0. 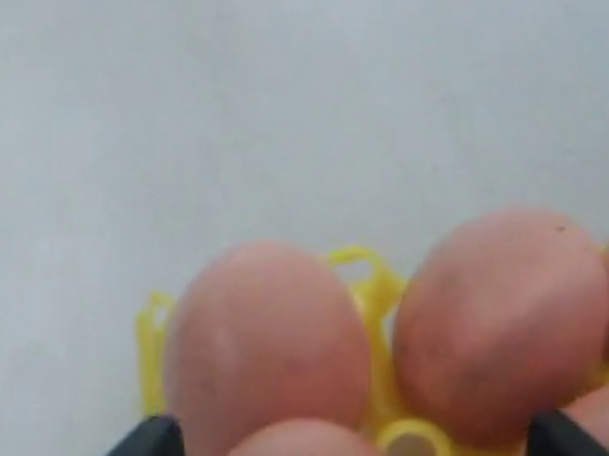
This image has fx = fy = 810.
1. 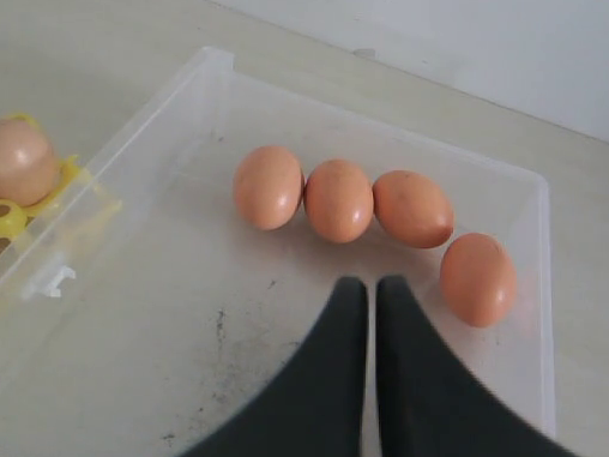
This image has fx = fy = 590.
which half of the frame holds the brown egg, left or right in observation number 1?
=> Right.
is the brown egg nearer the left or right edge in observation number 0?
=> Right.
